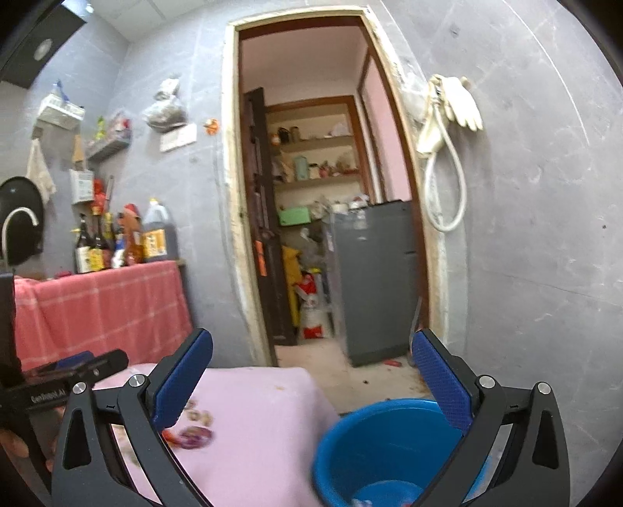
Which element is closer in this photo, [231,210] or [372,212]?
[231,210]

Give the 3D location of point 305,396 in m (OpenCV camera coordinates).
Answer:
(-0.006, 0.224, 0.352)

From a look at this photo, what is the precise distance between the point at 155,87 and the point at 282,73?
4.517ft

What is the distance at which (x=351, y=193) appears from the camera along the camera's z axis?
2.119 metres

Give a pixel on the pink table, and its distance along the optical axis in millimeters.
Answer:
(253,429), 258 millimeters

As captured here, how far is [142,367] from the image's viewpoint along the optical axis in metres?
0.426

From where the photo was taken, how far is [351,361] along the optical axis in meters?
1.245

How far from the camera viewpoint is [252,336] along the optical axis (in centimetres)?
85.9

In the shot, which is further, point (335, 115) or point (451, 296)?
point (335, 115)

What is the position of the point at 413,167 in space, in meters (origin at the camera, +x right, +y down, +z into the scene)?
(0.411, -0.367, 0.834)

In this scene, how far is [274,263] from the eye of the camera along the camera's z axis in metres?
1.643

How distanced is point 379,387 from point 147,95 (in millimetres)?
1865

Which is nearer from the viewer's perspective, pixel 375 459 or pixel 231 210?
pixel 375 459

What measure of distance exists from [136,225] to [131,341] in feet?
1.544

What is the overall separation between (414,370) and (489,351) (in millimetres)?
524

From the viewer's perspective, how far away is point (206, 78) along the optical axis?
768 millimetres

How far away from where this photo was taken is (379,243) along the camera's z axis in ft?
3.883

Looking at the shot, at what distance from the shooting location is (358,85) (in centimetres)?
171.8
